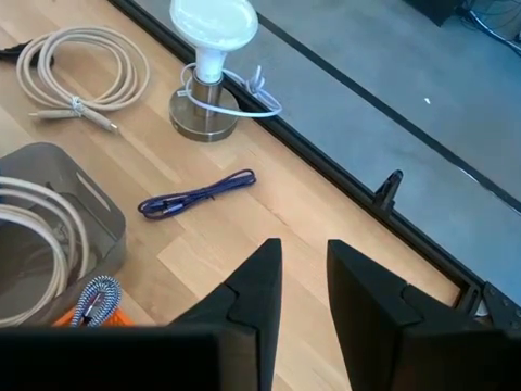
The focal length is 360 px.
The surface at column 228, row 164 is 0.0 cm above the table.
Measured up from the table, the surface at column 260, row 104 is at 1.8 cm.
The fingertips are 30.7 cm off the table.
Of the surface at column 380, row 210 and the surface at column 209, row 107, the surface at column 209, row 107 is higher.
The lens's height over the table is 40.7 cm.
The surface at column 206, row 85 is 7.1 cm above the table.
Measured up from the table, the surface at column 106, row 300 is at 7.8 cm.
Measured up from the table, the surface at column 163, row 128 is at 0.0 cm.
